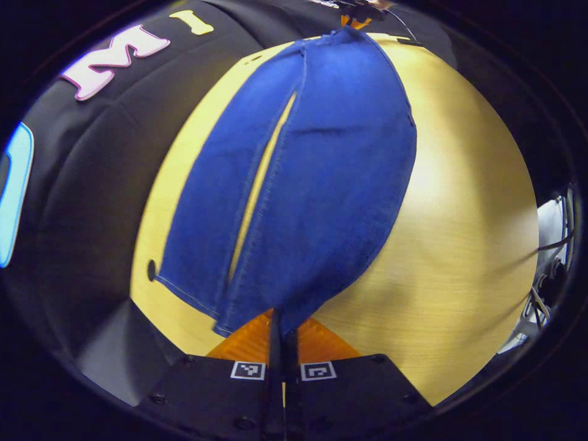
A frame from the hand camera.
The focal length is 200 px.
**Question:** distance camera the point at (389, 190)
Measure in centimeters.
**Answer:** 16.7 cm

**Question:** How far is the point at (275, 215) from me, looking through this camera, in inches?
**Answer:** 8.4 in

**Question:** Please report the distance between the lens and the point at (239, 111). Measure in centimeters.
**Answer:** 33.3 cm

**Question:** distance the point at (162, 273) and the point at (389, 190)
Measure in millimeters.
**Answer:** 380 mm

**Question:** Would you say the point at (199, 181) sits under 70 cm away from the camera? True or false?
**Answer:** true

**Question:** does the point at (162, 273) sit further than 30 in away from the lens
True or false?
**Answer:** false

